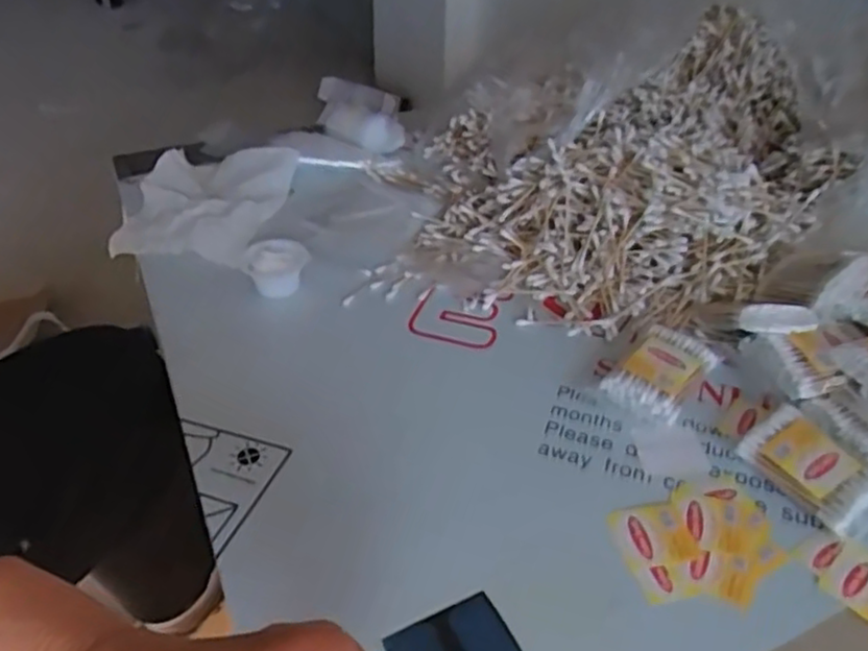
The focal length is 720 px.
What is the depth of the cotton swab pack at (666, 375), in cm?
50.3
